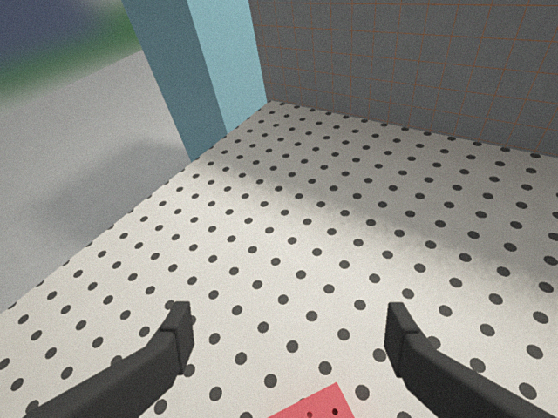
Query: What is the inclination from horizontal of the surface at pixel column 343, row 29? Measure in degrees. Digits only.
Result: 90
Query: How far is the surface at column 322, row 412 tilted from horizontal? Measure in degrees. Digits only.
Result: 0
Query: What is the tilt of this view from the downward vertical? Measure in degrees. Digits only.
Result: 45
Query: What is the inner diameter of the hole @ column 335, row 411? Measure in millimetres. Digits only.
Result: 6
